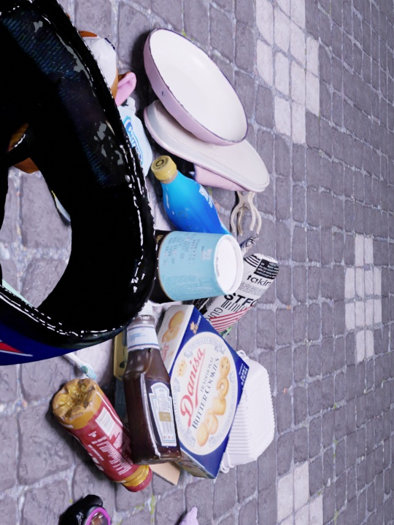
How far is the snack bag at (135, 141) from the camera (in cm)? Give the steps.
Edge pixels: (143, 124), (68, 222)
Actual span ~ 15.0 cm
Span in the image = sqrt((143 - 68)**2 + (222 - 124)**2) = 123 px
Focal length ~ 670 px
Depth = focal length * actual span / span in the image = 670 * 15.0 / 123 = 81.7 cm
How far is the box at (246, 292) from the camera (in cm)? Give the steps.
Edge pixels: (208, 320), (275, 259)
Actual span ~ 13.1 cm
Span in the image = sqrt((275 - 208)**2 + (320 - 259)**2) = 91 px
Depth = focal length * actual span / span in the image = 670 * 13.1 / 91 = 96.5 cm
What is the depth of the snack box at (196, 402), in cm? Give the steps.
Edge pixels: (189, 304), (215, 477)
Actual span ~ 24.5 cm
Span in the image = sqrt((215 - 189)**2 + (477 - 304)**2) = 175 px
Depth = focal length * actual span / span in the image = 670 * 24.5 / 175 = 93.8 cm
